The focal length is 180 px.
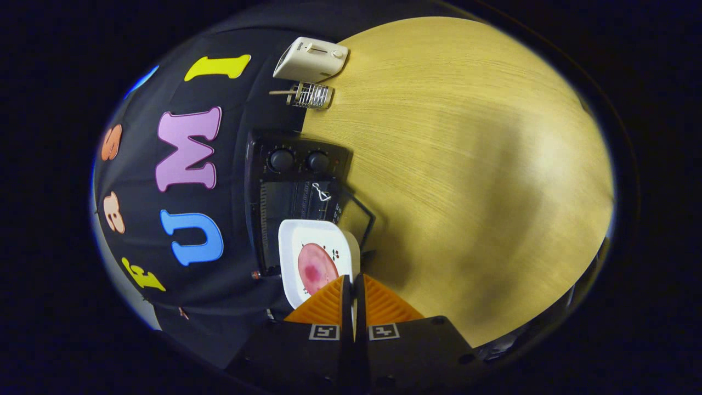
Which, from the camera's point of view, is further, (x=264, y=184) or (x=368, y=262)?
(x=368, y=262)

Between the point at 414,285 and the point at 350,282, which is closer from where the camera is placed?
the point at 350,282

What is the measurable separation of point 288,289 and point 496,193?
322 millimetres

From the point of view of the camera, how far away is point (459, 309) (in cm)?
18.0

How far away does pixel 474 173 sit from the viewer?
0.180 m

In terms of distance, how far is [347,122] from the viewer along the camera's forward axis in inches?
13.78

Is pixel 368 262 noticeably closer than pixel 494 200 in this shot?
No

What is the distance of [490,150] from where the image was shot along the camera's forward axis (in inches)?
6.30

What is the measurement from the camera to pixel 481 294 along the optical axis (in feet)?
0.523

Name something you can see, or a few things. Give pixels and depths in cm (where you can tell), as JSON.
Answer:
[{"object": "table", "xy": [465, 165], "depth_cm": 18.8}, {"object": "open oven", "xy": [295, 187]}, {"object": "white toaster", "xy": [311, 59]}, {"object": "wire rack", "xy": [310, 95]}, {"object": "plate", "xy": [307, 241]}]

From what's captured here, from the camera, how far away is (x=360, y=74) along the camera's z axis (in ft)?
1.025

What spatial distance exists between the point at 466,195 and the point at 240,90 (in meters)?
0.870

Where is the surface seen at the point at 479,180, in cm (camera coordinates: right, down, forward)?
(15.0, -2.8, 17.6)

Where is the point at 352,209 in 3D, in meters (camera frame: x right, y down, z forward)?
(-0.006, 0.020, 0.345)

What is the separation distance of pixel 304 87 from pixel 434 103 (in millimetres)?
327

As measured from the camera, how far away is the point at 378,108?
0.938 feet

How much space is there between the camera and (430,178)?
8.97 inches

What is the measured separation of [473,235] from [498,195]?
0.066 metres
